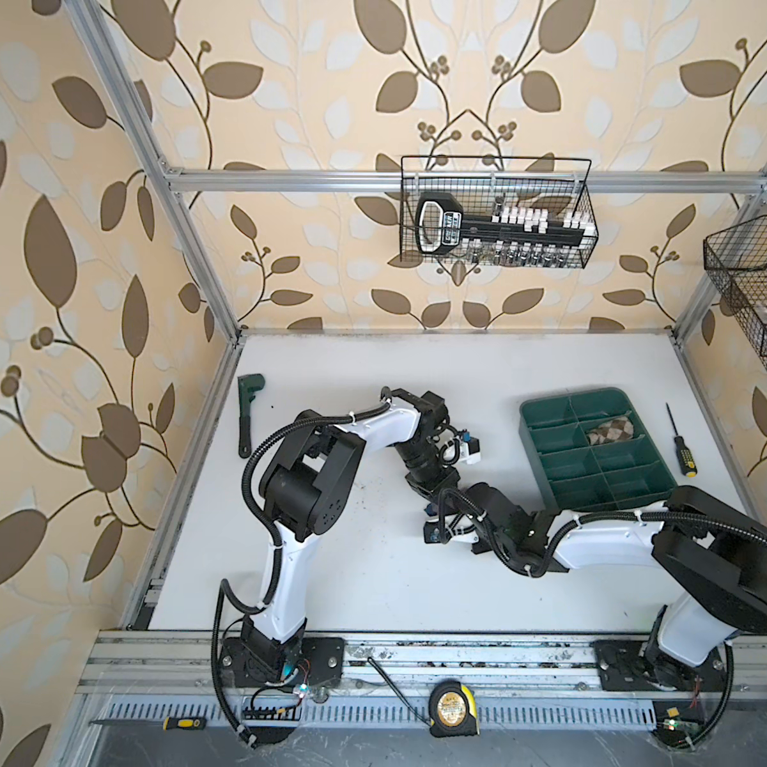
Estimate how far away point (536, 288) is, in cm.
117.5
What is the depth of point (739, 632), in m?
0.47
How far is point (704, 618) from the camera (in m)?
0.52
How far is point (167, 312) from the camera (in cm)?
98.6
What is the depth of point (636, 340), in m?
1.21
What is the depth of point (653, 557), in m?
0.47
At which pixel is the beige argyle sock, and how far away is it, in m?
(619, 428), 0.960 m
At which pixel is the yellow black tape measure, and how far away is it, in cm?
(450, 701), 69.1 cm
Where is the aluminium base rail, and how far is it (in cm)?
(392, 682), 73.2 cm
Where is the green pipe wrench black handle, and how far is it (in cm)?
(247, 383), 110.7 cm
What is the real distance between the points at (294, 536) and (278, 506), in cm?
4.1
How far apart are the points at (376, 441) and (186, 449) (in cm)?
65.0
